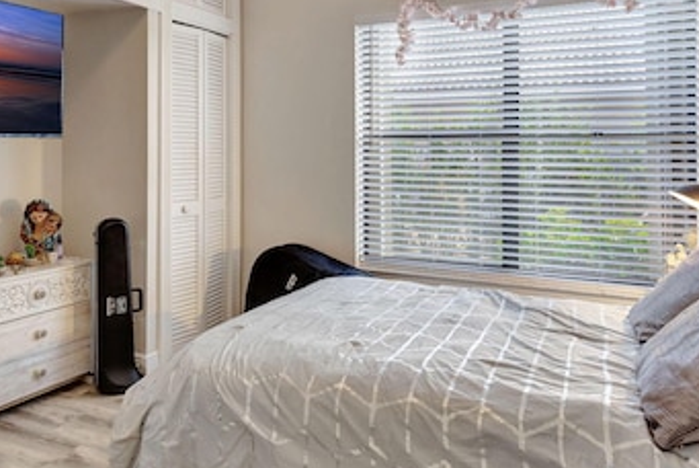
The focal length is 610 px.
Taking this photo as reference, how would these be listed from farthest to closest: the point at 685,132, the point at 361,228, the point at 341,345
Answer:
the point at 361,228 → the point at 685,132 → the point at 341,345

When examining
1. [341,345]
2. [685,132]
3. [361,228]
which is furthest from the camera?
[361,228]

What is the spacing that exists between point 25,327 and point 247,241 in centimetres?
150

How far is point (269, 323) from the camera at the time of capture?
88.1 inches

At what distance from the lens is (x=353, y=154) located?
3.74 meters

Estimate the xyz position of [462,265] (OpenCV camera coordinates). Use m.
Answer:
(0.64, 0.16, 3.60)

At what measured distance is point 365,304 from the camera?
256 centimetres

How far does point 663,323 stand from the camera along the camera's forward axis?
2.11 m

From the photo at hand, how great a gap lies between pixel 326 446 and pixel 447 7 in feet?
8.28

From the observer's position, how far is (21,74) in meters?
2.92

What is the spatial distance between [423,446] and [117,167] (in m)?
2.45

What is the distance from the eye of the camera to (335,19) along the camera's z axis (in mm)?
3675

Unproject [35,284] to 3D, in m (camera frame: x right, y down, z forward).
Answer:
(-1.57, 0.24, 3.05)

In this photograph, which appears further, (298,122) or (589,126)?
(298,122)

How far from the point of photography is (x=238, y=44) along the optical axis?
394cm

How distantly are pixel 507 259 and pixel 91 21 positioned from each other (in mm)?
2733

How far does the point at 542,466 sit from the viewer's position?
1.58 metres

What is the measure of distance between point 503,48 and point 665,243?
4.23 feet

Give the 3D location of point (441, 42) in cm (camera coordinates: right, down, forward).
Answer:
(53, -112, 347)

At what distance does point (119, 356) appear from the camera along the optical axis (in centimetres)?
334

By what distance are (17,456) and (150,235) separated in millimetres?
1227

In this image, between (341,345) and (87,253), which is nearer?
(341,345)

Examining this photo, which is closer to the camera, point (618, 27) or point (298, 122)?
point (618, 27)
